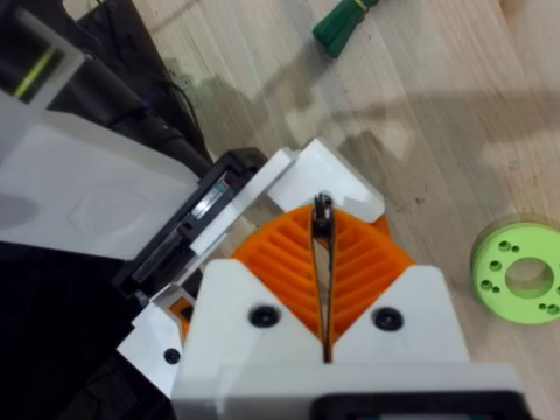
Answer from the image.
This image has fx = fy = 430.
[request] Say how far point (39, 118) is from point (433, 112). (in cm) Answer in JSON.
[reply] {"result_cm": 29.6}
[request] What's the camera depth reading for point (454, 393) (cm)? Answer in JSON.
[reply] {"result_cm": 8.8}
[request] Given point (39, 118) and point (342, 263), return the one closer to the camera. Answer in JSON.
[reply] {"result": "point (342, 263)"}
[request] What distance is point (127, 47) from the camera at (cm)? Answer in JSON.
[reply] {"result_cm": 41.7}
[request] Estimate how far point (454, 393) lies from point (127, 47) in the physical scene. (in cm) Answer in JSON.
[reply] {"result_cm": 42.3}
[request] Does point (433, 112) appear closer to the camera than point (163, 154) in this picture? Answer in JSON.
[reply] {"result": false}
